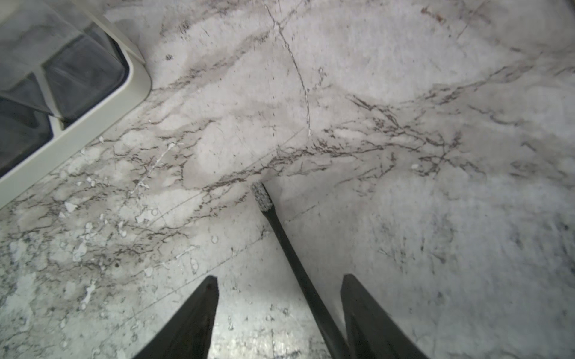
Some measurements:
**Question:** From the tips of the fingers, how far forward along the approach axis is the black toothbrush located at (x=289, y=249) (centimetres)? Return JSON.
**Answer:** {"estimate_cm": 3.7}

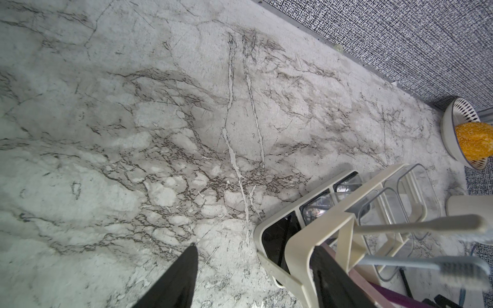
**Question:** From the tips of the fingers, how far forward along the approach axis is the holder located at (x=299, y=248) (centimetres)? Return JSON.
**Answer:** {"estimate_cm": 3.9}

